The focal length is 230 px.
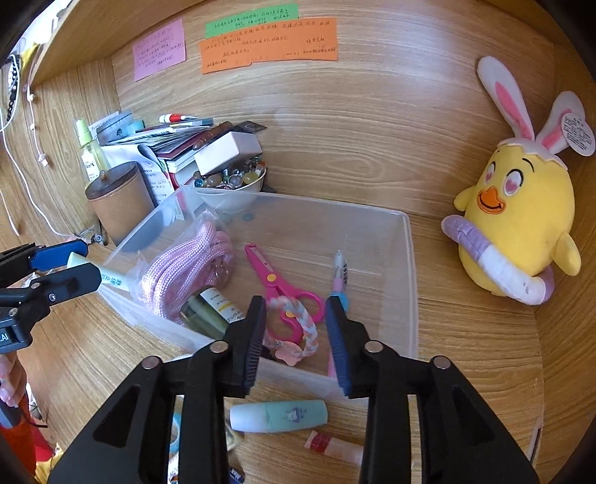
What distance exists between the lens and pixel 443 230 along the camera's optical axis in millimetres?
233

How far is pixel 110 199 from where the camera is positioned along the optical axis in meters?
0.22

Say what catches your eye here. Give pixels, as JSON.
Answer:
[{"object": "braided cord", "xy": [301, 328]}]

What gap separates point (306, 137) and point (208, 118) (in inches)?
6.50

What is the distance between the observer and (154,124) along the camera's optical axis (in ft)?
1.17

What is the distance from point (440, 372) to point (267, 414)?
5.07 inches

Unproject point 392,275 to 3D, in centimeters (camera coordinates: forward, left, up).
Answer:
(20.5, -9.4, -2.8)

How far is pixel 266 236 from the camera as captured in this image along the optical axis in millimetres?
275

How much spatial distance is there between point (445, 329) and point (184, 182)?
384 mm

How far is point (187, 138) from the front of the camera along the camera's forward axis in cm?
27.9

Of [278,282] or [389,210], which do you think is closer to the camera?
[389,210]

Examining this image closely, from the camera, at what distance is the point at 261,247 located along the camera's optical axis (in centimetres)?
27.7

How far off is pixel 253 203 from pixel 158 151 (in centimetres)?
16.3

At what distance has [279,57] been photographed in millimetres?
229

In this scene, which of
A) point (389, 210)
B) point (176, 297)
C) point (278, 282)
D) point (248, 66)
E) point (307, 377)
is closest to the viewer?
point (307, 377)

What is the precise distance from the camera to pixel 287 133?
307 mm

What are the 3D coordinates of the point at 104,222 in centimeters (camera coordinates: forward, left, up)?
(24.6, 27.1, 3.4)

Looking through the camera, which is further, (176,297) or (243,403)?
(176,297)
